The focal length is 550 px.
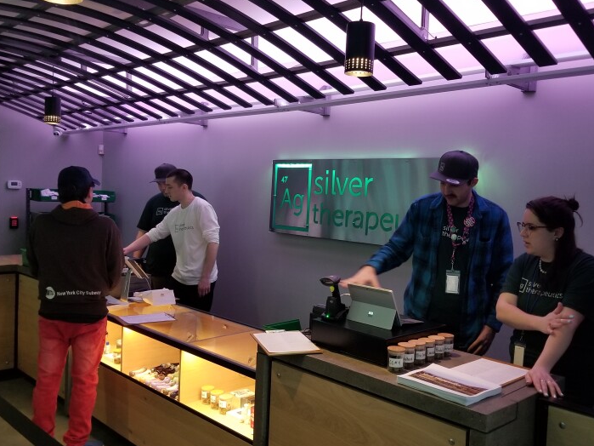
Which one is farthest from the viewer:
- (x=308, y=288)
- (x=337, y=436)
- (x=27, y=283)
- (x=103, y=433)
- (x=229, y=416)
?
(x=308, y=288)

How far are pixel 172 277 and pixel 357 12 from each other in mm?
2849

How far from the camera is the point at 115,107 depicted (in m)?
8.04

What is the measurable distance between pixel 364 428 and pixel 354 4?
2837mm

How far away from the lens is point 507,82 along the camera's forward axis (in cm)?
386

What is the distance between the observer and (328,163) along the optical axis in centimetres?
554

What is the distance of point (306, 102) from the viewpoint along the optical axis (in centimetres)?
549

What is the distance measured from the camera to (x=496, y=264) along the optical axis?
310 cm

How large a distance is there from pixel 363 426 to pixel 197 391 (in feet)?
4.77

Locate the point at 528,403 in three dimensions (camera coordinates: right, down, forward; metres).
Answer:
(0.79, 0.62, 1.87)

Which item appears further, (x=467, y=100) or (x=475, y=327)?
(x=467, y=100)

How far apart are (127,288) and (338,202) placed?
2127 mm

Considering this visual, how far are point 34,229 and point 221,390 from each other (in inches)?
60.3

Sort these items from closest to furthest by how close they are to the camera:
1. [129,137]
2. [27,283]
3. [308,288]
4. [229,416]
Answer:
[229,416]
[27,283]
[308,288]
[129,137]

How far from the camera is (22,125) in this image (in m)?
9.55

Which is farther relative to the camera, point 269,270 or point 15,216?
point 15,216

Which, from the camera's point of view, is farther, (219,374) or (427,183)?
(427,183)

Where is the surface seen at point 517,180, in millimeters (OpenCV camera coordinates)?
(1677, -327, 4140)

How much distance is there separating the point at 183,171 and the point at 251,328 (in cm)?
191

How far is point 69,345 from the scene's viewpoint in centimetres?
366

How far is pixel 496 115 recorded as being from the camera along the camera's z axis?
428 centimetres

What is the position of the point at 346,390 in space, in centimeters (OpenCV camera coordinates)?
(19, 64, 213)

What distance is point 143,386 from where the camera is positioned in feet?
11.5
